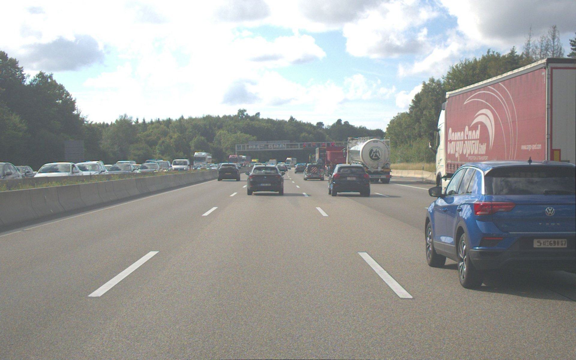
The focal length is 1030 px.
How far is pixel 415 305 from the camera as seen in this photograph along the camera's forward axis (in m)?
11.0

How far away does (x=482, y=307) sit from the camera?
35.9ft

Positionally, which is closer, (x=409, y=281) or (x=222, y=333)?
(x=222, y=333)

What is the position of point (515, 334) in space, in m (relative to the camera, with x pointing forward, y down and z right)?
(9.03, 1.38, 2.02)

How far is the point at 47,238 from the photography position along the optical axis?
20332mm

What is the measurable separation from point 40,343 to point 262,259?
7.73 metres

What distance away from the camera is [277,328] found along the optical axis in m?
9.47

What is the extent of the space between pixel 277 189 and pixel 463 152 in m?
13.8

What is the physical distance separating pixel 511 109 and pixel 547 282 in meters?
18.6

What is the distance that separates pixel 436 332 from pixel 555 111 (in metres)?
15.5

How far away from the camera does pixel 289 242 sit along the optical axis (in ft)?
64.3

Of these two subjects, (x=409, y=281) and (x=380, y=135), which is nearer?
(x=409, y=281)

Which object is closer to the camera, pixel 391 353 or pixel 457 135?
pixel 391 353

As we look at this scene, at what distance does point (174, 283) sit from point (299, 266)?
2.68 m

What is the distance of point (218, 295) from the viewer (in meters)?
11.8

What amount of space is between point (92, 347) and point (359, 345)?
2224 mm

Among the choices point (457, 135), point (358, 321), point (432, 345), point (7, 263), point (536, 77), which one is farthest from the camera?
point (457, 135)

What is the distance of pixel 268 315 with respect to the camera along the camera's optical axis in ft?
33.7

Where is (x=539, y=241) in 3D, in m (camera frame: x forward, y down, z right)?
(10.48, 0.66, 2.58)

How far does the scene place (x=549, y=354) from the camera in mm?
8241

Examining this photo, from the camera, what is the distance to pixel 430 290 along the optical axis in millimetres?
12382

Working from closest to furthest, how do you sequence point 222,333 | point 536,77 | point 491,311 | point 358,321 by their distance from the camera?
point 222,333
point 358,321
point 491,311
point 536,77

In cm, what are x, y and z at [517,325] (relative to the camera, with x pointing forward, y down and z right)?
(982, 142, 221)
